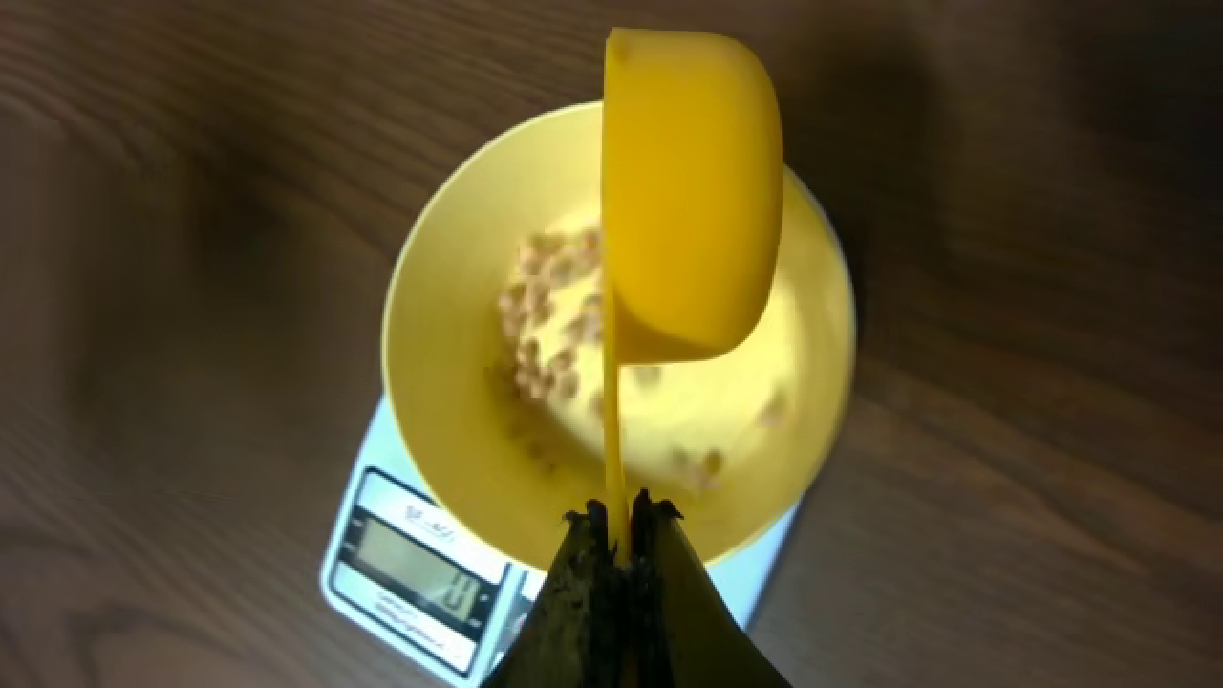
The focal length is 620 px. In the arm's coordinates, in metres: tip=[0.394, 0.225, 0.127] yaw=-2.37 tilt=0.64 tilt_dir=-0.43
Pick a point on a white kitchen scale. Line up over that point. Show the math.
White kitchen scale: pixel (413, 562)
Spot straight below the gripper: (702, 497)
Error right in the image ≈ -0.104 m
Error up in the image ≈ -0.025 m
Image right, in the arm's axes = (cos(yaw), sin(yaw)) = (cos(-2.37), sin(-2.37)) = (-0.717, -0.697)
Image up, in the arm's axes = (-sin(yaw), cos(yaw)) = (0.697, -0.717)
Move = error right * image right + error up * image up = -0.104 * (-0.717, -0.697) + (-0.025) * (0.697, -0.717) = (0.057, 0.090) m
Goal = tip + move = (0.394, 0.225) + (0.057, 0.090) = (0.451, 0.315) m
Length of the move = sqrt(0.057^2 + 0.090^2) = 0.107 m
Already lined up (within 0.02 m)? 0.107 >= 0.02, so no
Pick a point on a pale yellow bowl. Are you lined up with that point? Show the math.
Pale yellow bowl: pixel (430, 327)
Spot straight below the gripper: (702, 497)
Error right in the image ≈ -0.068 m
Error up in the image ≈ 0.051 m
Image right, in the arm's axes = (cos(yaw), sin(yaw)) = (cos(-2.37), sin(-2.37)) = (-0.717, -0.697)
Image up, in the arm's axes = (-sin(yaw), cos(yaw)) = (0.697, -0.717)
Move = error right * image right + error up * image up = -0.068 * (-0.717, -0.697) + 0.051 * (0.697, -0.717) = (0.084, 0.011) m
Goal = tip + move = (0.394, 0.225) + (0.084, 0.011) = (0.478, 0.236) m
Length of the move = sqrt(0.084^2 + 0.011^2) = 0.085 m
Lined up (within 0.02 m)? 0.085 >= 0.02, so no
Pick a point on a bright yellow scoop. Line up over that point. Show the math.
Bright yellow scoop: pixel (692, 192)
Spot straight below the gripper: (702, 497)
Error right in the image ≈ 0.014 m
Error up in the image ≈ 0.059 m
Image right, in the arm's axes = (cos(yaw), sin(yaw)) = (cos(-2.37), sin(-2.37)) = (-0.717, -0.697)
Image up, in the arm's axes = (-sin(yaw), cos(yaw)) = (0.697, -0.717)
Move = error right * image right + error up * image up = 0.014 * (-0.717, -0.697) + 0.059 * (0.697, -0.717) = (0.031, -0.052) m
Goal = tip + move = (0.394, 0.225) + (0.031, -0.052) = (0.425, 0.173) m
Length of the move = sqrt(0.031^2 + (-0.052)^2) = 0.061 m
Already lined up (within 0.02 m)? 0.061 >= 0.02, so no
